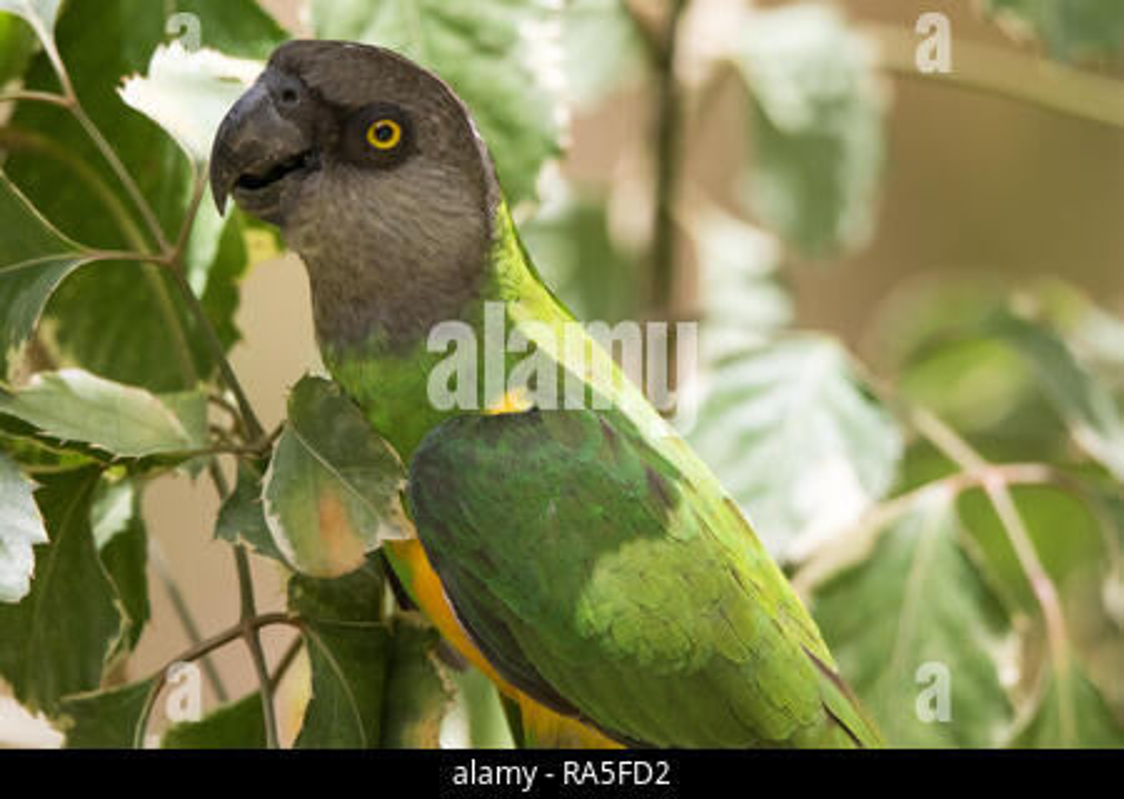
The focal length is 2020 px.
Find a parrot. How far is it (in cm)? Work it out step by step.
Pixel: (515, 470)
Edges: (266, 66), (735, 745)
Apparent size = sqrt((735 - 266)^2 + (745 - 66)^2) = 825 px
Real size: about 14.8 cm
Depth = focal length * real size / apparent size = 2020 * 14.8 / 825 = 36.2 cm
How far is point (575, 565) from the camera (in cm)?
35.9
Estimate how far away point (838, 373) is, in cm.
48.4
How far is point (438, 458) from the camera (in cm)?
35.7
